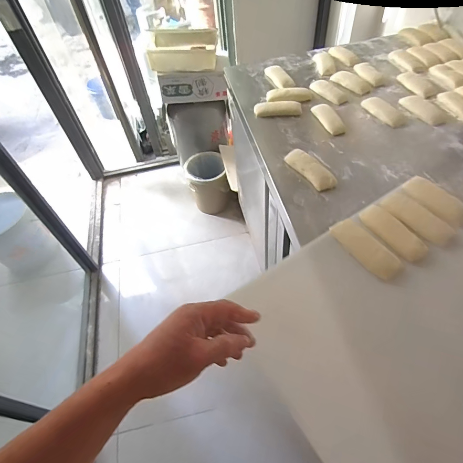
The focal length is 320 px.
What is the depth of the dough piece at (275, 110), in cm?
84.5
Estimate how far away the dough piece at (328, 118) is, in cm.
79.7
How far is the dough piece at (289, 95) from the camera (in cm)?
88.1
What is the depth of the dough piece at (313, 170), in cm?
69.5
